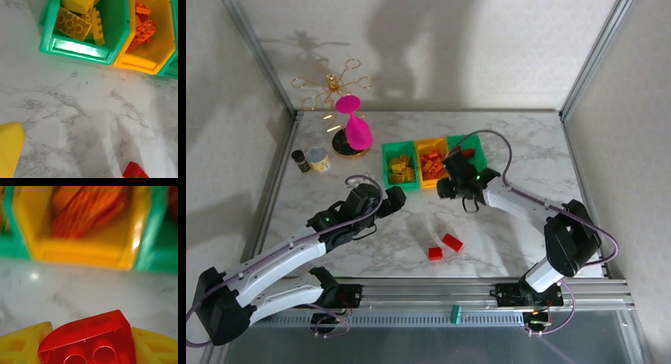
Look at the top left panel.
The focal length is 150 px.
Prompt: Is the yellow bin at (143, 64) located at the right of the gripper, in this picture? Return a boolean.
Response: True

Prompt: 10 cm forward along the gripper axis — would that still leave it short of the yellow bin at (143, 64)? Return a boolean.
Response: True

